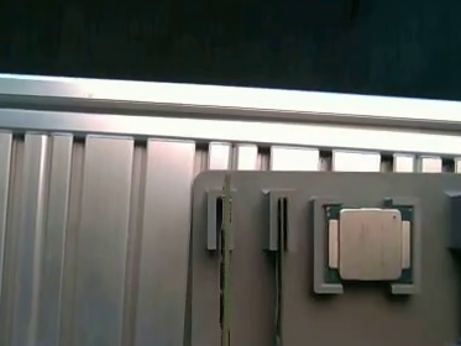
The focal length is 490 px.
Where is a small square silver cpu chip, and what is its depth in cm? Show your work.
Pixel: (371, 236)
Edge pixels: (368, 209), (368, 279)
Apparent size = 279 - 209 = 70 px
Physical size ≈ 4.2 cm
Distance = focal length × physical size / apparent size = 490 × 4.2 / 70 = 29.4 cm
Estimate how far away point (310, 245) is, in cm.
30.2
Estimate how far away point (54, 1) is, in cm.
117.3
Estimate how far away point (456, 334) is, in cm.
30.3
